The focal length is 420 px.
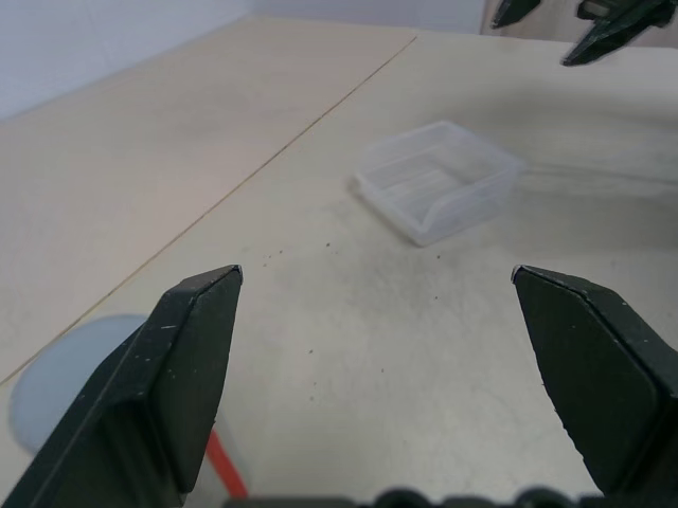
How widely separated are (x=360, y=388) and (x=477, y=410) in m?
0.063

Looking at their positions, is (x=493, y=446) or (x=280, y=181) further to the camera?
(x=280, y=181)

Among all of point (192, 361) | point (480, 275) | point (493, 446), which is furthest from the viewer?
point (480, 275)

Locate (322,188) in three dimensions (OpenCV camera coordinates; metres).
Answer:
(-0.015, -0.060, 0.374)

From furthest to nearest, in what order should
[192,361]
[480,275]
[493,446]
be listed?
[480,275] > [493,446] > [192,361]

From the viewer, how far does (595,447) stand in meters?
0.072

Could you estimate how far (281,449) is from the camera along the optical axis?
0.210 metres

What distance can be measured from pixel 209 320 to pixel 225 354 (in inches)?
0.59

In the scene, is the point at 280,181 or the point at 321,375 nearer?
the point at 321,375

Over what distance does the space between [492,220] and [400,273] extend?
93 millimetres

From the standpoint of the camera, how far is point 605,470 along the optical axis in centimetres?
7.0

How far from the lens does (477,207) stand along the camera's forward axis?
0.334m

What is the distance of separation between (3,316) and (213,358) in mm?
291

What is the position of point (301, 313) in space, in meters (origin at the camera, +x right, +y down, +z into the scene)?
(-0.025, 0.038, 0.274)

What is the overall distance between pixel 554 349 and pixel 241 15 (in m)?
0.910

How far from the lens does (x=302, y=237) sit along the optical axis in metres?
0.329

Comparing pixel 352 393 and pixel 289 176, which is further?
pixel 289 176

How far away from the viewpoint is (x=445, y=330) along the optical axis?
0.258m

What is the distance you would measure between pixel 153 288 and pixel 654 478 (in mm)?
297

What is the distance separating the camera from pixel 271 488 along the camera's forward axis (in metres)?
0.196

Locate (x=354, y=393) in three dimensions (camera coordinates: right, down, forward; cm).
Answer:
(0.9, 7.6, 23.1)

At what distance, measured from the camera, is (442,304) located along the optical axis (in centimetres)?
27.3

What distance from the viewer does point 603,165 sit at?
1.211 feet
